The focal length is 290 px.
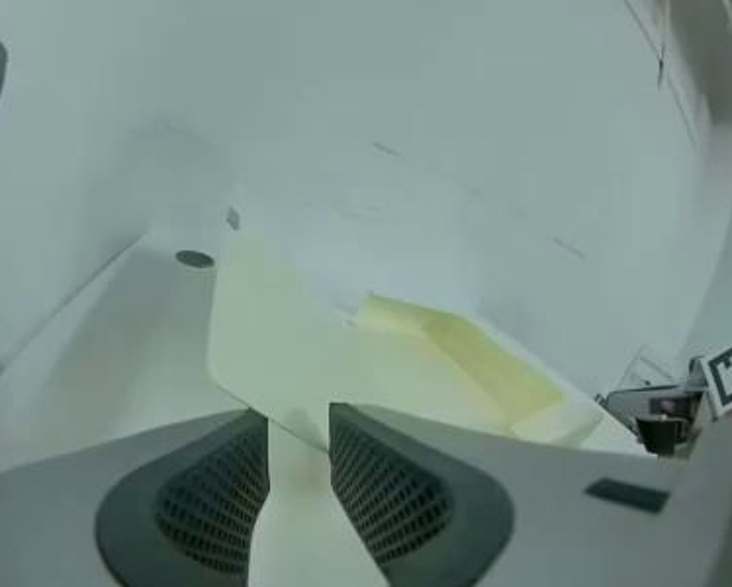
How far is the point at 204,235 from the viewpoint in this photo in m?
0.536

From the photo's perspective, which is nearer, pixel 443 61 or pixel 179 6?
pixel 179 6

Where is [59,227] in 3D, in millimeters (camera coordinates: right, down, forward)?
(-622, -123, 397)

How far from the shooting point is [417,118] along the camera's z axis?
611 mm

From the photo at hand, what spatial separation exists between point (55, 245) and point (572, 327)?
181.7 centimetres

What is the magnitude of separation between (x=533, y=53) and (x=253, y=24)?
75.9 cm

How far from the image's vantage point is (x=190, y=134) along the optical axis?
0.445m

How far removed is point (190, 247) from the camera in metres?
0.473

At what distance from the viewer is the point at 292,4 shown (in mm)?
411

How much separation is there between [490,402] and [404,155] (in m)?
0.520

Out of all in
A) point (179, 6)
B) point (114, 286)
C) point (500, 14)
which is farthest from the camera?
point (500, 14)

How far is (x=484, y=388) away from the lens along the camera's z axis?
45.2 centimetres

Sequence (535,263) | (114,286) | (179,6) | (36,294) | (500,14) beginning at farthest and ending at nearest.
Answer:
1. (535,263)
2. (500,14)
3. (36,294)
4. (179,6)
5. (114,286)

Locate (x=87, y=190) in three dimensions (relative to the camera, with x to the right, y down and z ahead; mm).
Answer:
(-543, -197, 399)

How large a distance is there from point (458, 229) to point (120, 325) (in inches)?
30.02

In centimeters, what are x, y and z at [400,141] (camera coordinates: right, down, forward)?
(8.6, -33.5, 61.8)

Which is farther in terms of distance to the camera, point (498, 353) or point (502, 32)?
point (502, 32)

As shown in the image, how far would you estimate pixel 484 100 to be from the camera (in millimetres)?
657

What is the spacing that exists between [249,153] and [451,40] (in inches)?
21.65

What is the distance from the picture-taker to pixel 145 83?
36.8 cm

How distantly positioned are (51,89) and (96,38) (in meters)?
0.138

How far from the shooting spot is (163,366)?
225mm

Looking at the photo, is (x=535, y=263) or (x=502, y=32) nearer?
(x=502, y=32)
